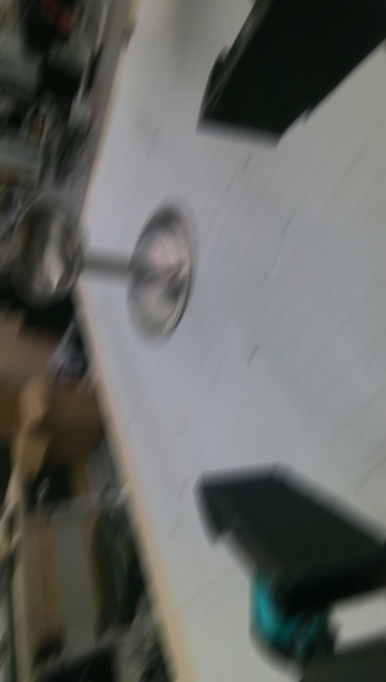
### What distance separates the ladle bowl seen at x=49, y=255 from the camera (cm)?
30.6 cm

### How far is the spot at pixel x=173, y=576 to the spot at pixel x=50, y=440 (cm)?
203.3 cm

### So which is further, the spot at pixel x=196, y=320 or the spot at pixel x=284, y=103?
The spot at pixel x=196, y=320

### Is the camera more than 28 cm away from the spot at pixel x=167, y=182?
Yes

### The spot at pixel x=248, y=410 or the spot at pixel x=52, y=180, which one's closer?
The spot at pixel x=248, y=410

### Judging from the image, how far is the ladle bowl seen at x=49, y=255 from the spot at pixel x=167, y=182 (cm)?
15.2 cm

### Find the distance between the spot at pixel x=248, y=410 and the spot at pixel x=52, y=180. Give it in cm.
462.8 cm

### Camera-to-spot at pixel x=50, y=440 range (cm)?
213.6 cm

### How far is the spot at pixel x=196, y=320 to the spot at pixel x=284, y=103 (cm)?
23.9 cm

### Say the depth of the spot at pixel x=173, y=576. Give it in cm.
33.2 cm

